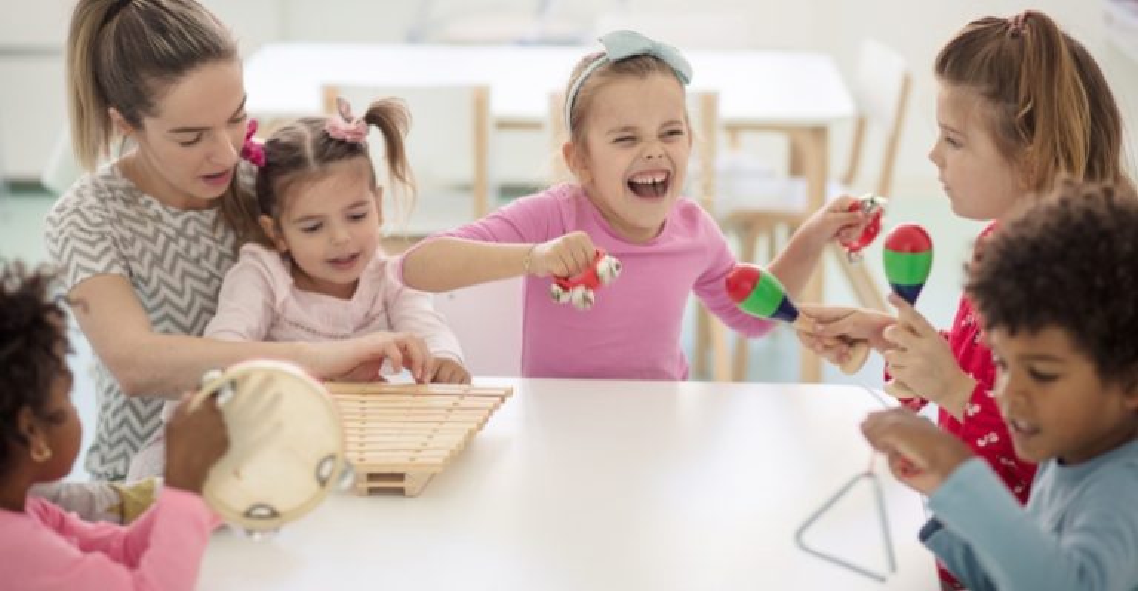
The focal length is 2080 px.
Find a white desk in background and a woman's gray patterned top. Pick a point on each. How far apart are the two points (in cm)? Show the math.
White desk in background: at (547, 70), depth ≈ 423.7 cm
Woman's gray patterned top: at (154, 274), depth ≈ 231.9 cm
Gap across the image ≈ 60.3 cm
Depth gap = 423.7 − 231.9 = 191.8 cm
Total distance = √(gap across the image² + depth gap²) = √(60.3² + 191.8²) = 201.1 cm
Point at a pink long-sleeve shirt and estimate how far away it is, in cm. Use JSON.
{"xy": [623, 302], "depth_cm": 247.3}
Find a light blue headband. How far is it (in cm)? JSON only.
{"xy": [624, 52], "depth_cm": 241.1}
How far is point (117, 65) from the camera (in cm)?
228.5
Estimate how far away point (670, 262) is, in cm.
248.2
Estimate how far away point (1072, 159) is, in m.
2.13
